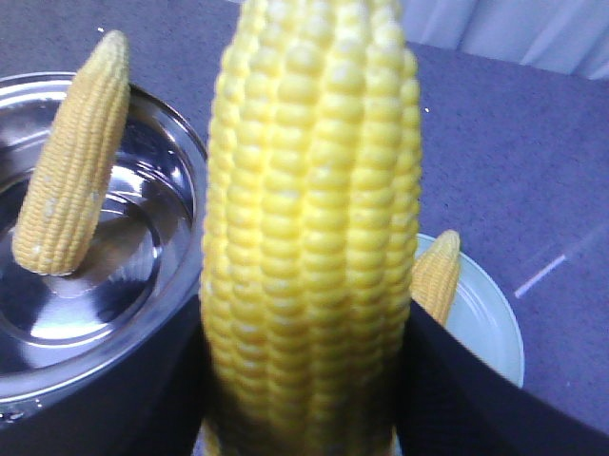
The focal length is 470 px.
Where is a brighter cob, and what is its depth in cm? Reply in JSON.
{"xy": [309, 241], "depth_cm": 8.3}
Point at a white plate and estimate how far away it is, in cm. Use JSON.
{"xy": [481, 322], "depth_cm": 42.3}
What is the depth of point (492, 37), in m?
0.610
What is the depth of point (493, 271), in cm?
46.6
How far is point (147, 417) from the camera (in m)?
0.067
